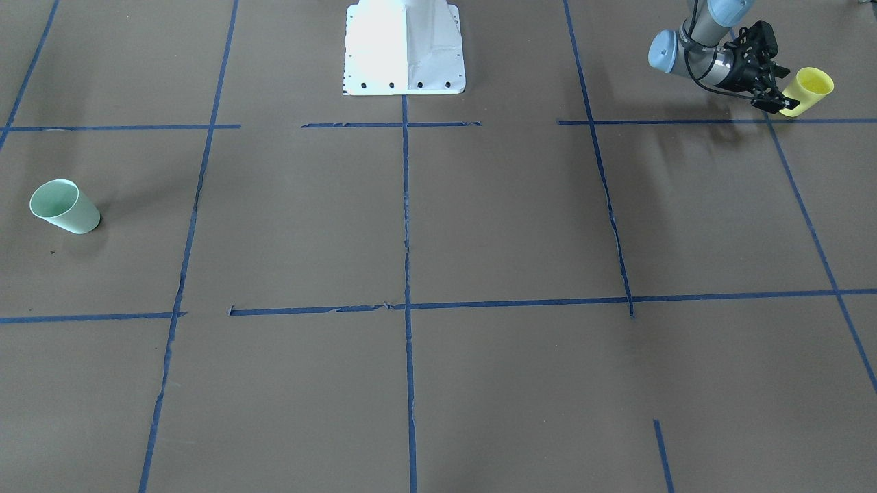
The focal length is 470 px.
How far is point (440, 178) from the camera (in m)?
0.95
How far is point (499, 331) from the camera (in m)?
0.82
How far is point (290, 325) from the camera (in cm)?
81.3
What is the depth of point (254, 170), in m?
0.93
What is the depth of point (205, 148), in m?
0.96
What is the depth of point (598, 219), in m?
0.93
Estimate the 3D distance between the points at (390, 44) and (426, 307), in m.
0.56
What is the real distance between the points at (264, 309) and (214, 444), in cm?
22.1
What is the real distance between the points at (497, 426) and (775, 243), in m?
0.65
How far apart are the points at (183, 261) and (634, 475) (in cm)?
83.8
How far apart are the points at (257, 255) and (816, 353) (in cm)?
100.7
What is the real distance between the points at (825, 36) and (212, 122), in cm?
147.2
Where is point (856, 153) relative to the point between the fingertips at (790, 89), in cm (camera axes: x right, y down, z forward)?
15.1, 13.3, 1.3
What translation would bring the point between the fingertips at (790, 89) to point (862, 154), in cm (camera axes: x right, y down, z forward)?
16.5, 13.6, 1.3
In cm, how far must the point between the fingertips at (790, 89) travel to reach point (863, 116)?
22.5
